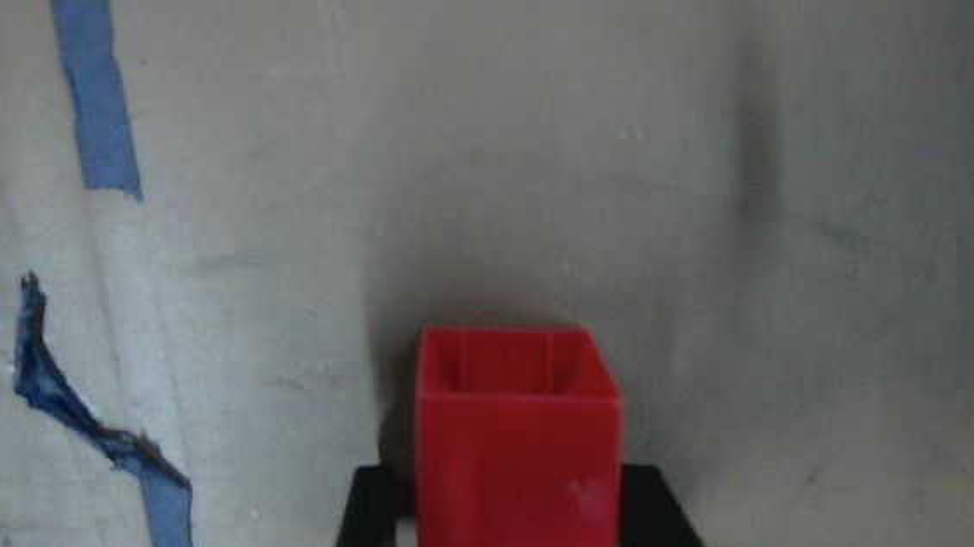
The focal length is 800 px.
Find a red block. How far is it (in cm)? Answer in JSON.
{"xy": [518, 405], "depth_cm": 11.9}
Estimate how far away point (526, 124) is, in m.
0.14
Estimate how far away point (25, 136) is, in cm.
14.5
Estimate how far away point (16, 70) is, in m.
0.14
